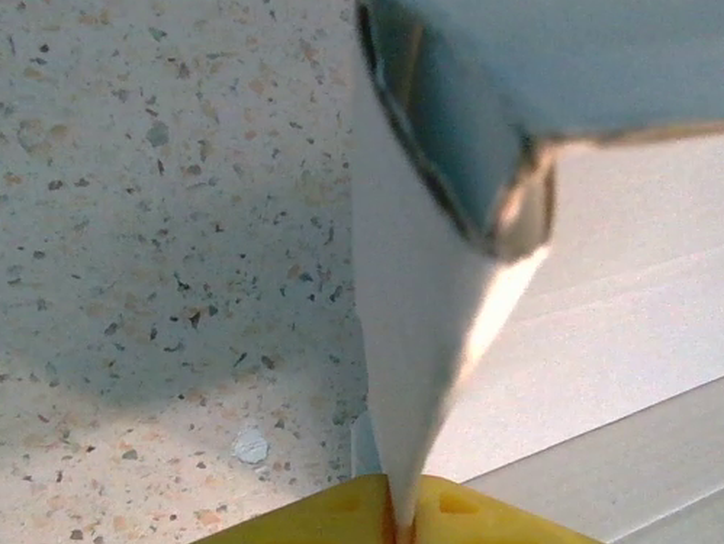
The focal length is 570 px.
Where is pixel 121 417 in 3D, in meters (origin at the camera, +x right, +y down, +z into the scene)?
(-0.052, 0.031, 0.122)

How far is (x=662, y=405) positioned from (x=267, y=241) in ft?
0.389

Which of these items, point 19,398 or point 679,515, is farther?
point 679,515

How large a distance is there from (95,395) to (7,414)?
0.054 feet

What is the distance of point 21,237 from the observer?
115mm

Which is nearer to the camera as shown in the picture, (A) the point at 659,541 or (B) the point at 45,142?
(B) the point at 45,142

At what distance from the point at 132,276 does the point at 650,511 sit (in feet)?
0.493

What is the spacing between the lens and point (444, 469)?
0.140 m

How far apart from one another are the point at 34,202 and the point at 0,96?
2.1 centimetres

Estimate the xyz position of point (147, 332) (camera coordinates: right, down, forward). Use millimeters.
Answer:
(-46, 13, 123)

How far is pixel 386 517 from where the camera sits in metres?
0.078

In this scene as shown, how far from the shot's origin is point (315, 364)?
0.133 metres

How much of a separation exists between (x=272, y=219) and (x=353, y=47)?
4.4cm

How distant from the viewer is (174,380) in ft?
0.409

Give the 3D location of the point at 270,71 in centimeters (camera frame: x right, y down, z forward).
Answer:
(-2.0, -4.4, 12.7)

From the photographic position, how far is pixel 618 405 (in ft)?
0.489

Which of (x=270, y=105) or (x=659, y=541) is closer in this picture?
(x=270, y=105)

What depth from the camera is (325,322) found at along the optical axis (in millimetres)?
133

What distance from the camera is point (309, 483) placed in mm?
134

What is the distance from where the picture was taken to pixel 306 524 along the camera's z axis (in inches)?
2.83
